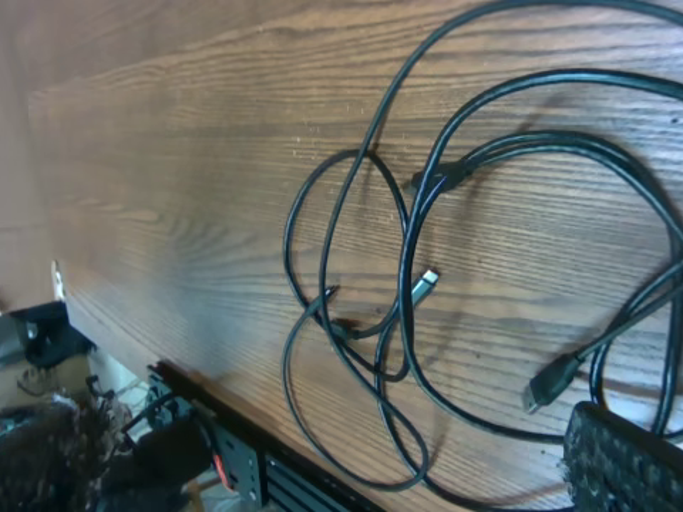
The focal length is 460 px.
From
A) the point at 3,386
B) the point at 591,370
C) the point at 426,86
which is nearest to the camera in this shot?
the point at 591,370

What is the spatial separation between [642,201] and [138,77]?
0.488 metres

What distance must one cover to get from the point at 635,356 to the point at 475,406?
3.88 inches

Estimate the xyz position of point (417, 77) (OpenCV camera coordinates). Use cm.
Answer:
(4.4, -10.2, 26.3)

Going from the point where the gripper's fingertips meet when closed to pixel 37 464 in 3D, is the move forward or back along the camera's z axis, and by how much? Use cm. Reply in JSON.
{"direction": "back", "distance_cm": 2.3}

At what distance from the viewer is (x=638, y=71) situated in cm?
19.1

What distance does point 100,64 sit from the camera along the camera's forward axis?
1.826 ft

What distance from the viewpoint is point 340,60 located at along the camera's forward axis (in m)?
0.300

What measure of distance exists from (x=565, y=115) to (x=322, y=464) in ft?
1.099

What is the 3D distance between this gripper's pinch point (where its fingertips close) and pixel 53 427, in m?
0.052

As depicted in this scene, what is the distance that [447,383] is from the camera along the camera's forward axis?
293 millimetres

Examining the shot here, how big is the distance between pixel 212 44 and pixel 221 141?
0.265 feet

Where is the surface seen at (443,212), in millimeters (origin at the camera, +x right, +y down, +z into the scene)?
(60, -25, 270)

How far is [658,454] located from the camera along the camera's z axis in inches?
2.78

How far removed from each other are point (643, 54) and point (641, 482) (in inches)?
7.23

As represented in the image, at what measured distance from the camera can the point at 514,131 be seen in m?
0.232

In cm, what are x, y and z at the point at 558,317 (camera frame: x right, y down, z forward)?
(11.1, 3.2, 23.5)

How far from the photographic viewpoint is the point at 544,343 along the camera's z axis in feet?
0.799

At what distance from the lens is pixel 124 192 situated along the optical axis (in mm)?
579

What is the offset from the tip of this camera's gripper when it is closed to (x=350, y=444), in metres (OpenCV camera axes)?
(0.008, 0.118, 0.279)

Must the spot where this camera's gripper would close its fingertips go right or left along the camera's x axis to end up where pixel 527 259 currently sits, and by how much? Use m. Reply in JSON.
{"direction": "right", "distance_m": 0.097}

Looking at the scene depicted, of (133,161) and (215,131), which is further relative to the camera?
(133,161)

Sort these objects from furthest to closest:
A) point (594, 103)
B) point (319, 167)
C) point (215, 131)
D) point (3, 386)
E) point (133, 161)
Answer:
point (3, 386) > point (133, 161) > point (215, 131) > point (319, 167) > point (594, 103)

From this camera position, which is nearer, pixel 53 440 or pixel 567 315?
pixel 53 440

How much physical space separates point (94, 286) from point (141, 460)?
1.280 ft

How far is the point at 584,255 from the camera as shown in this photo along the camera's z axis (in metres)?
0.221

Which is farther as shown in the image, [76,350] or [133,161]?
[76,350]
